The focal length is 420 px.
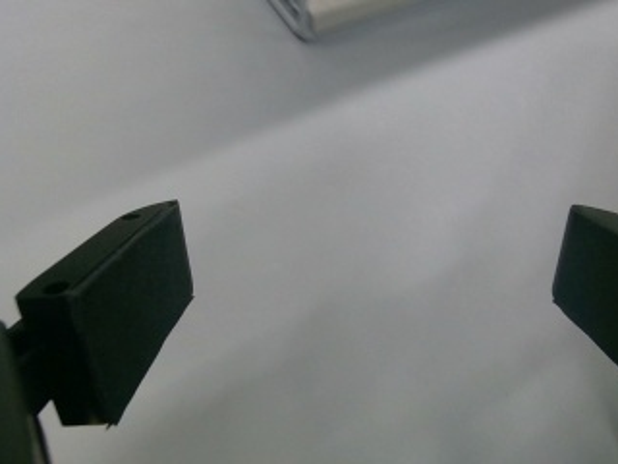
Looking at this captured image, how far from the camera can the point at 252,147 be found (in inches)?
6.73

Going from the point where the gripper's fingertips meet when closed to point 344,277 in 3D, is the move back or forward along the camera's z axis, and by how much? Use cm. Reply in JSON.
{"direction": "forward", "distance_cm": 2.7}

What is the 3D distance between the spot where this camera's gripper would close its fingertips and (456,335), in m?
0.039

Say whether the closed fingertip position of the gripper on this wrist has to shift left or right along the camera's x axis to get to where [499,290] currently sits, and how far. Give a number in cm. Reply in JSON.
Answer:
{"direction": "right", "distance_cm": 4.2}

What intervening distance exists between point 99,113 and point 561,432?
0.207 metres

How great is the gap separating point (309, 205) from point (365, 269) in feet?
0.107

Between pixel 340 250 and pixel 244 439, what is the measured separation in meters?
0.065

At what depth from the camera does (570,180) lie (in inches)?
5.96

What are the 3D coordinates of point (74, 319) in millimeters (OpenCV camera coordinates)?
(-35, 13, 66)

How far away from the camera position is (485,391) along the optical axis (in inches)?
4.58

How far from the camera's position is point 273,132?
174mm

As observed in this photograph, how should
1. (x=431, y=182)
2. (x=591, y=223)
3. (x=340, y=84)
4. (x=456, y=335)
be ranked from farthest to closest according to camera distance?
1. (x=340, y=84)
2. (x=431, y=182)
3. (x=456, y=335)
4. (x=591, y=223)

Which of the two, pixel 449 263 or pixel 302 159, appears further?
pixel 302 159

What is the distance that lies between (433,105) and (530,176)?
5.1 centimetres

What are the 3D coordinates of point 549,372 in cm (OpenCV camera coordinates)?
(7.1, 4.1, 11.7)

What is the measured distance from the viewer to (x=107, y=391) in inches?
2.82

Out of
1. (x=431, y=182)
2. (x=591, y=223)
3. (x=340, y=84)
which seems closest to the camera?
(x=591, y=223)

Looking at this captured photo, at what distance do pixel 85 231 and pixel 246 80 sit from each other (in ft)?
0.303

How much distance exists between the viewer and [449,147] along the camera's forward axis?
16.3 centimetres

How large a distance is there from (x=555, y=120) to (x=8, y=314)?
215 mm

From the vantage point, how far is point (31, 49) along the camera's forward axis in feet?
0.690

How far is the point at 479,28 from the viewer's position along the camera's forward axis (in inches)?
7.90

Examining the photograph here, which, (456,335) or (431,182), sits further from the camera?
(431,182)

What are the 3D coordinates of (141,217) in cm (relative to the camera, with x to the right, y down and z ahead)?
(-3.4, -0.3, 9.0)

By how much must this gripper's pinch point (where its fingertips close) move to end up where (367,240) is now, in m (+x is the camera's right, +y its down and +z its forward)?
(0.001, -0.003, 0.034)

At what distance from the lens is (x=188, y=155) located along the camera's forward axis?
172 mm

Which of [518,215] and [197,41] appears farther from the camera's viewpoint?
[197,41]
